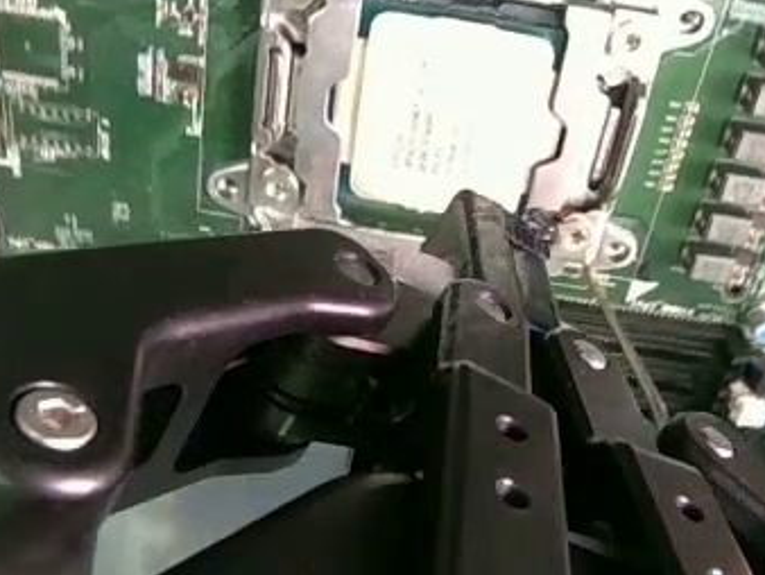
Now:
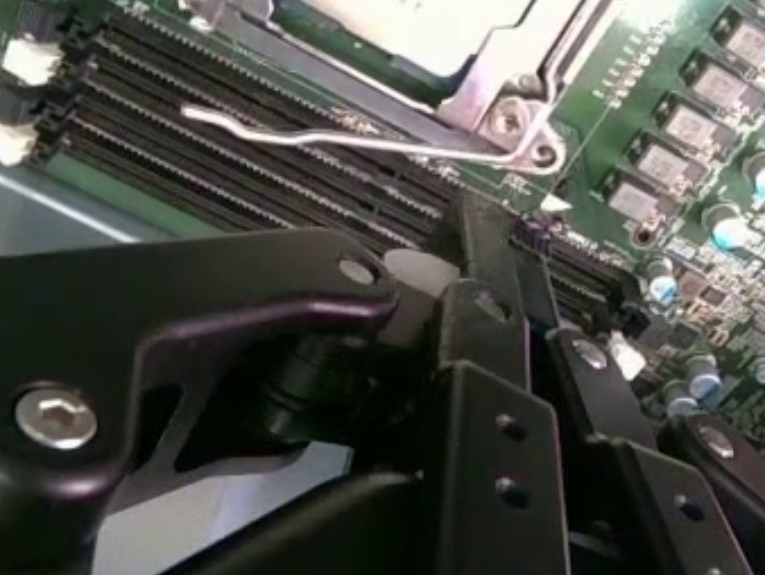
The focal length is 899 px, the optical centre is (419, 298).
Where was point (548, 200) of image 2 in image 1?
[635, 285]
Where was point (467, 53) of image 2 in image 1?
[518, 194]
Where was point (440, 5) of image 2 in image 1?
[481, 163]
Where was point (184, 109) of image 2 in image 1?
hidden
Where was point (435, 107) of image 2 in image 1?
hidden
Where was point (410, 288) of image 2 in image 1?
on the gripper
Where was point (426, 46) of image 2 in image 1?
hidden
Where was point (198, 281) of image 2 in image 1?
on the gripper
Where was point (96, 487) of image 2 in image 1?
on the gripper
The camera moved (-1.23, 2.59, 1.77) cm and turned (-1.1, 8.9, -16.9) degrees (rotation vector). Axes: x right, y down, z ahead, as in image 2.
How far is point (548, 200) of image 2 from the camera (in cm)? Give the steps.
Same point in image 1: (635, 285)
Lens distortion: small
Without the rotation = (635, 285) rotated by (1.1, -8.9, 16.9) degrees = (491, 310)
Parallax in y = 310 - 200 = 110 px
Pixels from centre = 310 - 298 = 12 px
Depth = (focal length * move down - pixels from centre * move ahead) / parallax = (899 * 2.59 - 12 * 1.77) / 110 = (2328.41 - 21.24) / 110 = 2307.17 / 110 = 21.0 cm
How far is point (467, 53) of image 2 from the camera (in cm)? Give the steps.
Same point in image 1: (518, 194)
Lens distortion: small
Without the rotation = (518, 194) rotated by (1.1, -8.9, 16.9) degrees = (408, 190)
Parallax in y = 190 - 53 = 137 px
Pixels from centre = 190 - 298 = -108 px
Depth = (focal length * move down - pixels from centre * move ahead) / parallax = (899 * 2.59 - (-108) * 1.77) / 137 = (2328.41 - (-191.16)) / 137 = 2519.57 / 137 = 18.4 cm
